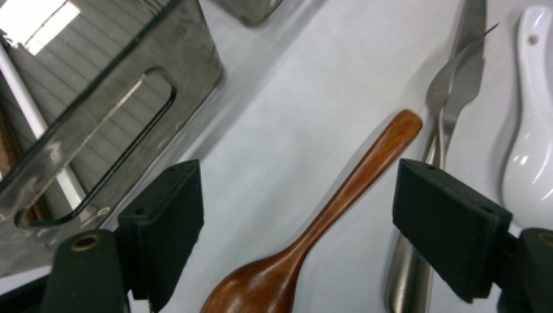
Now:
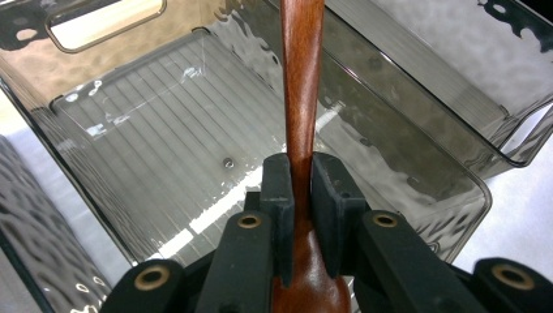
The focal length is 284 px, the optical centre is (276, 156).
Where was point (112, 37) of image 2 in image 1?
out of view
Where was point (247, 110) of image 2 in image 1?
out of view
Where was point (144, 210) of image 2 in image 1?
out of view
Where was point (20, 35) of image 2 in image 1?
out of view
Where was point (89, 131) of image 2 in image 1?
out of view
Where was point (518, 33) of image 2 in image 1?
out of view
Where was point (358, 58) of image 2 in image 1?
out of view
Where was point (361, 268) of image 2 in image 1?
on the gripper
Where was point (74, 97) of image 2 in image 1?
out of view
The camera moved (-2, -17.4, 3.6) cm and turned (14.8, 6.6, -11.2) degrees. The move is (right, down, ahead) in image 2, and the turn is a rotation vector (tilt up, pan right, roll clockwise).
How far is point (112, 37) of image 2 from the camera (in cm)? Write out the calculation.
Match in image 1: out of view, so can't triangulate
Depth by eye ~ 21.7 cm
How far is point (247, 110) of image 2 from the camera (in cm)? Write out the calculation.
Match in image 1: out of view, so can't triangulate
Depth by eye ~ 23.9 cm
